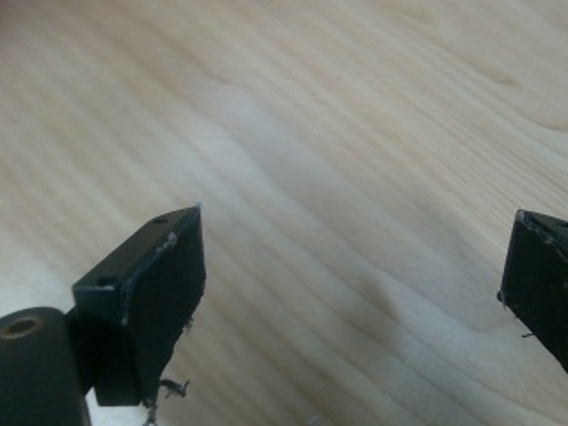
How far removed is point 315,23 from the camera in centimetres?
16.2

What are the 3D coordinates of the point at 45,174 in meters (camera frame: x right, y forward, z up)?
(-0.073, 0.125, 0.012)

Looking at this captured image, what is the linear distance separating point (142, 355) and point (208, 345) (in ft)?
0.152

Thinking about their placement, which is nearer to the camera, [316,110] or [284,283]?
[284,283]

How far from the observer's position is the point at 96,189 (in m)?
0.125

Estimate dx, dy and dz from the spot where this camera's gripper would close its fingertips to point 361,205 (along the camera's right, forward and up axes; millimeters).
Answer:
(10, 25, 9)

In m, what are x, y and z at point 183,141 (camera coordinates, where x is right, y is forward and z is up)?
(-0.034, 0.135, 0.025)

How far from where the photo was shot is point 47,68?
137 millimetres

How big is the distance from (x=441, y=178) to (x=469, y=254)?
0.031m

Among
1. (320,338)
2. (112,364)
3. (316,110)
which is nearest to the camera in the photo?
(112,364)

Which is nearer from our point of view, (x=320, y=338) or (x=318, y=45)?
(x=320, y=338)

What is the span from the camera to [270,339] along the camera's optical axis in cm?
11.7

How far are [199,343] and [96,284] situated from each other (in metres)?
0.056

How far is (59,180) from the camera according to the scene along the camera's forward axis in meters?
0.125

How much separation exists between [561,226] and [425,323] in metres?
0.059

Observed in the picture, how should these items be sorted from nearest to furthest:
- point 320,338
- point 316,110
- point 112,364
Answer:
1. point 112,364
2. point 320,338
3. point 316,110

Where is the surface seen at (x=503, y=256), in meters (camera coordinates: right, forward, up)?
(0.082, 0.138, -0.016)

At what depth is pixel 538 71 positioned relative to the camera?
6.82 inches

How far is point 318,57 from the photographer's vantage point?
6.13 inches

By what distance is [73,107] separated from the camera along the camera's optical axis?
13.3cm

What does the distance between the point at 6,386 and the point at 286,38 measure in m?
0.145

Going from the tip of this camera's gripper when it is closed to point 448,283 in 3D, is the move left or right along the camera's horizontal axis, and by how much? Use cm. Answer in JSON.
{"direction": "right", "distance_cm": 4.0}

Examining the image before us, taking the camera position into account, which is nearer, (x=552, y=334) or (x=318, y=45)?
(x=552, y=334)

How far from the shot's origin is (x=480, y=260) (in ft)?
0.445

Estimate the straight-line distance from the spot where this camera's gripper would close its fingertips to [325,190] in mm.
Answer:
29

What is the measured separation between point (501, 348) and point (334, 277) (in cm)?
6.3

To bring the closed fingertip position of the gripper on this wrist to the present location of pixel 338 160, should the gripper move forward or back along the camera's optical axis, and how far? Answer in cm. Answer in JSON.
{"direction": "forward", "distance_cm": 3.0}
